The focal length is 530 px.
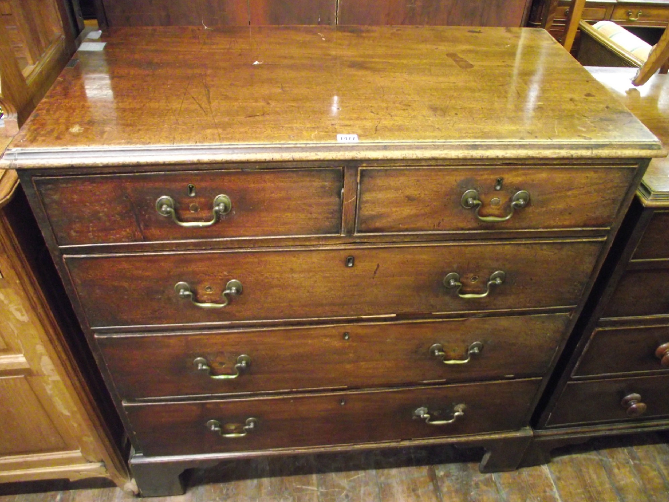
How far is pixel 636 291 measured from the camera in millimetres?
1121

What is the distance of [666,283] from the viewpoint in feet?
3.65

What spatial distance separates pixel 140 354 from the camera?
1.07 meters

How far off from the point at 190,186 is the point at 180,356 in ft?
1.34

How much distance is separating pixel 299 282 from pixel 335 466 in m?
0.73

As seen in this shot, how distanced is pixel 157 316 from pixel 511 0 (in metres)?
1.13

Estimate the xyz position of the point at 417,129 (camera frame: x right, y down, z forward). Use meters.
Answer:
(0.14, -0.20, 0.87)

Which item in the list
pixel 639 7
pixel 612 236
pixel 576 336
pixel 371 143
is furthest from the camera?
pixel 639 7

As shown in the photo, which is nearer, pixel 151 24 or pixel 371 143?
pixel 371 143

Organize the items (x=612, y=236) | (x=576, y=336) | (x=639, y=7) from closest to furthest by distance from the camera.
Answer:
(x=612, y=236) → (x=576, y=336) → (x=639, y=7)

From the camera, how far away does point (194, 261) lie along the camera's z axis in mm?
939

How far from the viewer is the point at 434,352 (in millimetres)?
1146

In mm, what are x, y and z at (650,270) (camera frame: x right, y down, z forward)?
(657, 40, 1088)

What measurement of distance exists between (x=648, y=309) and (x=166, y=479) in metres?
1.22

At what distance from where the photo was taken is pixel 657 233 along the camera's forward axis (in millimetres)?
1018

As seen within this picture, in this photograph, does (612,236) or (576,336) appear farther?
(576,336)

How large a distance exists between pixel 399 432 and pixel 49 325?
33.0 inches

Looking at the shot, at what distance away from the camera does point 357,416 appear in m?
1.27

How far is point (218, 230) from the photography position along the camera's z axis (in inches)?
35.4

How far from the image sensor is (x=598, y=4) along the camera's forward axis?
271cm

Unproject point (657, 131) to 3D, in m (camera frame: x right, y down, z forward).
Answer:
(0.68, -0.25, 1.10)

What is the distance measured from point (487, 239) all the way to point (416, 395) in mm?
458
